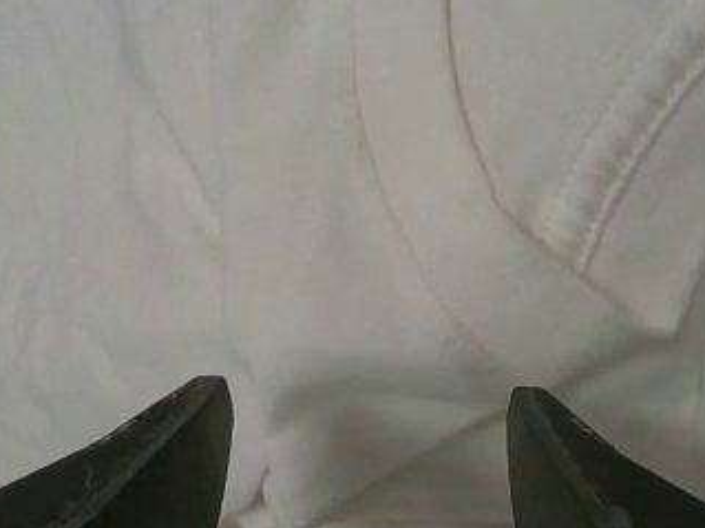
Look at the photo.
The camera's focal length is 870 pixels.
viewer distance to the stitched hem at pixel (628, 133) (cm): 14.5
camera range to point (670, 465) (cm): 17.4
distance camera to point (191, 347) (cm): 24.7
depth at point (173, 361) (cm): 25.3
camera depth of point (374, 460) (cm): 18.8
